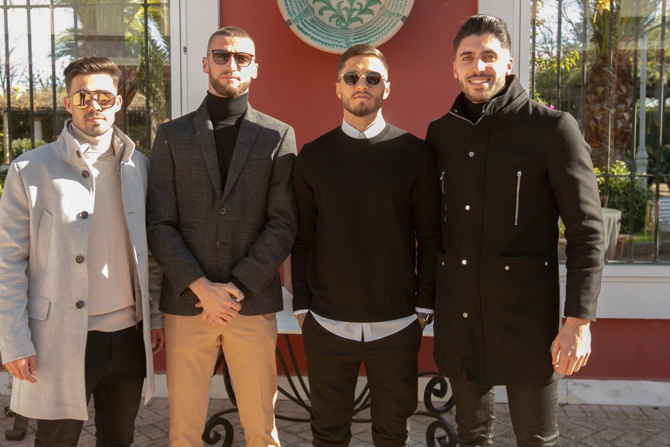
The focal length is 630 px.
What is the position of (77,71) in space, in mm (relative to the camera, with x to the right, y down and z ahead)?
(-1019, -602, 2450)

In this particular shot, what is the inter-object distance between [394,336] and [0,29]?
3.83 metres

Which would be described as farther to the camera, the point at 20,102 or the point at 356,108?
the point at 20,102

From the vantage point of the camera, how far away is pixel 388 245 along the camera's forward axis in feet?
8.55

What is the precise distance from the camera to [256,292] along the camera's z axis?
267 centimetres

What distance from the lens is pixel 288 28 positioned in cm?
430

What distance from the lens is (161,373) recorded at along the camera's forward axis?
4.59m

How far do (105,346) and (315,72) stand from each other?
8.29ft

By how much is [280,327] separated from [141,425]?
1.27 metres

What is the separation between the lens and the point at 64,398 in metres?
2.37

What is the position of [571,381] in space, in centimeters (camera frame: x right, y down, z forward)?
(165, 110, 450)

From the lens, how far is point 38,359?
2.40m

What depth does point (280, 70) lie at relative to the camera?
434 centimetres

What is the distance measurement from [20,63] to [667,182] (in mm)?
4776

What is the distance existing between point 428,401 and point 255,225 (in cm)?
198

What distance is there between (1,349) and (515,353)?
6.41 feet

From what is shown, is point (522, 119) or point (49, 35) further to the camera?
point (49, 35)

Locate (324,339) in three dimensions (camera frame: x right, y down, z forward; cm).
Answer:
(-4, 48, 262)

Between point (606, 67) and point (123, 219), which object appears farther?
point (606, 67)

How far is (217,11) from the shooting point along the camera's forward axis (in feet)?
13.9

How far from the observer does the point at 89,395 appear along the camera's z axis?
249 centimetres
